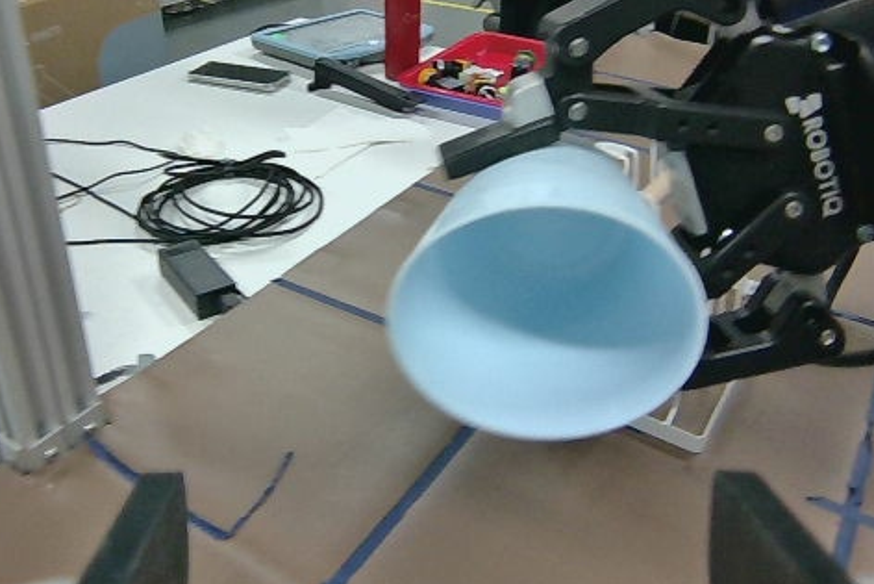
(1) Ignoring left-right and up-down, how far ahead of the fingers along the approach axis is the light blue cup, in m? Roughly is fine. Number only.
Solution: 0.13
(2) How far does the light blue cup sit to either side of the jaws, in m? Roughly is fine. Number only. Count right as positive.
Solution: +0.04
